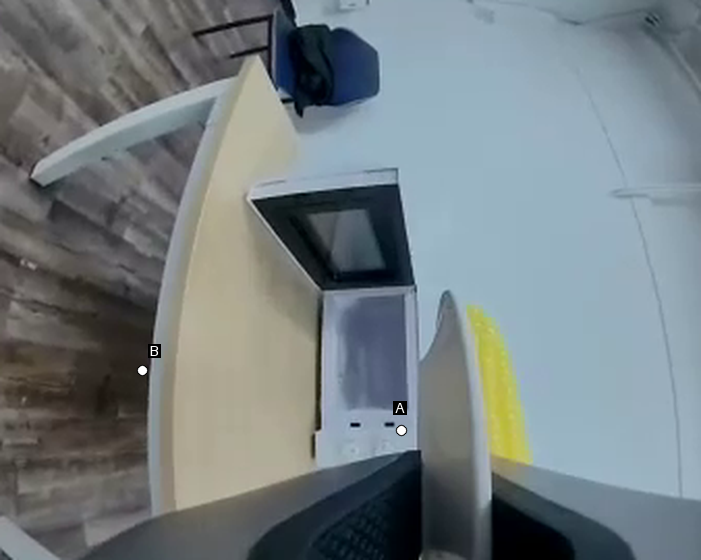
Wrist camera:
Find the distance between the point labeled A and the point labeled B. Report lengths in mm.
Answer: ~929 mm
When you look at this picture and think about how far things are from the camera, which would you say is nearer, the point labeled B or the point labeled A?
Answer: the point labeled A
